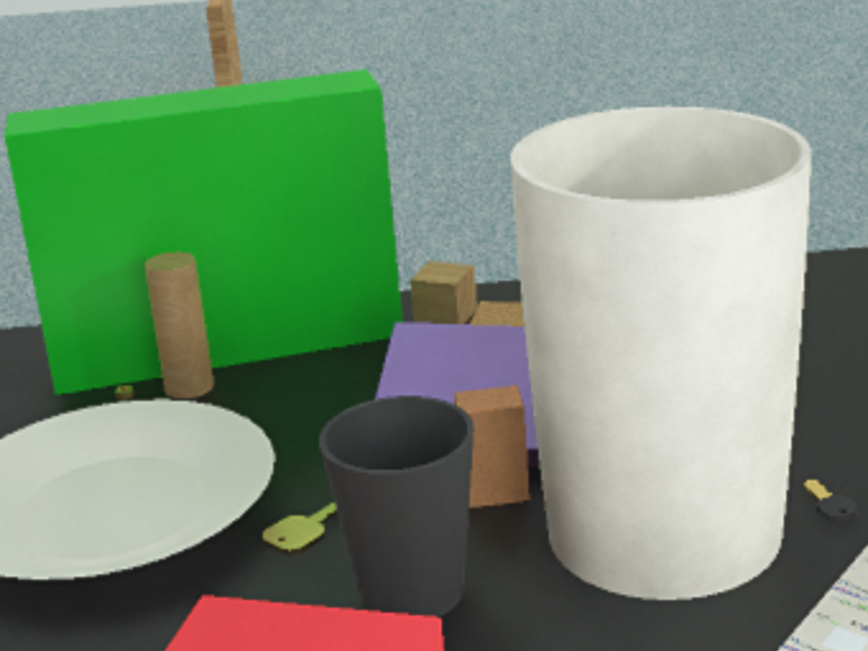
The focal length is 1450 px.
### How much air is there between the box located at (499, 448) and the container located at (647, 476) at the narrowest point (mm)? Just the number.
13

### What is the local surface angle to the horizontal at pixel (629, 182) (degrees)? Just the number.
89

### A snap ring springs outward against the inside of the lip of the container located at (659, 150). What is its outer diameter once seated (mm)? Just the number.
128

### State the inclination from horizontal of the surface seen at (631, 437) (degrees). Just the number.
87

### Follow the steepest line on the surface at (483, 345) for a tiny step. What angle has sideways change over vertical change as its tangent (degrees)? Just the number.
66

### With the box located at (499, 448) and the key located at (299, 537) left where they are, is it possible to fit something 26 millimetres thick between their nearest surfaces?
Yes

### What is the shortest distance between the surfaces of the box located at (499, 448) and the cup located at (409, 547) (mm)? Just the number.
43

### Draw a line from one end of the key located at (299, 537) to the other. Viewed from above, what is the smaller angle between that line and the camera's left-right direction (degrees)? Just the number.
47

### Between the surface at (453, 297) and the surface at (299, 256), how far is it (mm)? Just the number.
107

